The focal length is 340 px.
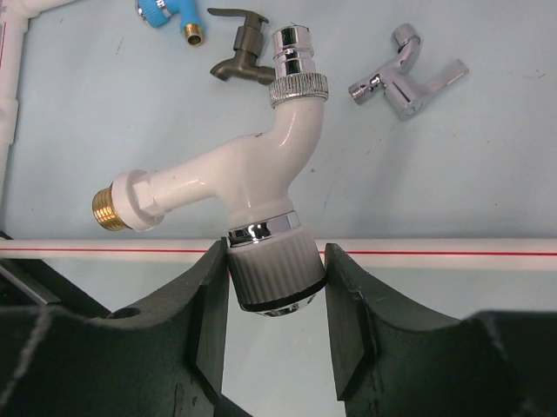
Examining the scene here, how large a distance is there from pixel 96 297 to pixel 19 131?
0.301 metres

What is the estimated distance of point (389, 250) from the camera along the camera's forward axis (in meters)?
0.296

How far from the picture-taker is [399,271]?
30.5cm

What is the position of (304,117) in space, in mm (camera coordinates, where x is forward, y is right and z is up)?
(129, 8, 35)

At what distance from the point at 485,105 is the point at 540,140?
0.052 m

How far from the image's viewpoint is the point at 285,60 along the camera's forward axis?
0.128m

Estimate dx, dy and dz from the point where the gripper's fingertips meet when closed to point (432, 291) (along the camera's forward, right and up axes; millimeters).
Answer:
(143, 131, -53)

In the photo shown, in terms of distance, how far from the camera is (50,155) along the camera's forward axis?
483 mm

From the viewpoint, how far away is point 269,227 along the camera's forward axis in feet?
0.418

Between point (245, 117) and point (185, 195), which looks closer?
point (185, 195)

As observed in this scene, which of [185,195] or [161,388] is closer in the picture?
[161,388]

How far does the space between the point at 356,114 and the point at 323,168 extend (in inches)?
2.49

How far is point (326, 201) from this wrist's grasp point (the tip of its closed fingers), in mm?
194

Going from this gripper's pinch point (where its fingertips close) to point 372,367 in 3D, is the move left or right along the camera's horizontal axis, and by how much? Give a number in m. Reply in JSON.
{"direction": "right", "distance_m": 0.021}

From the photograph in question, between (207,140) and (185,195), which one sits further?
(207,140)

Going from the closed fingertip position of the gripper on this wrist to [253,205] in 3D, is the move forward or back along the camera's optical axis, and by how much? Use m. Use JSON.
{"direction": "back", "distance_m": 0.020}

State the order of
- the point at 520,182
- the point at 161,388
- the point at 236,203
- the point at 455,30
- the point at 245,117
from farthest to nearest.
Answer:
the point at 245,117 → the point at 455,30 → the point at 520,182 → the point at 236,203 → the point at 161,388

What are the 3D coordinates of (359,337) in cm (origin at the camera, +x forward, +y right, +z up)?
(8.5, 1.9, -3.2)

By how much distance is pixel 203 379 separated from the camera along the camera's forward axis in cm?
9.3

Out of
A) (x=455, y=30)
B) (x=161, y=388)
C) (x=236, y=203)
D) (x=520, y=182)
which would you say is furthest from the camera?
(x=455, y=30)

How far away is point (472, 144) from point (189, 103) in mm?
310

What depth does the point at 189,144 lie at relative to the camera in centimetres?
40.3

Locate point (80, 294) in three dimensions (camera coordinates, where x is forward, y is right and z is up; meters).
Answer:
(0.434, -0.260, -0.107)

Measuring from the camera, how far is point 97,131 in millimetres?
459

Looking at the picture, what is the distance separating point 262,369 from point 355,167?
0.220 m

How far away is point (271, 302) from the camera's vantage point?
0.126 metres
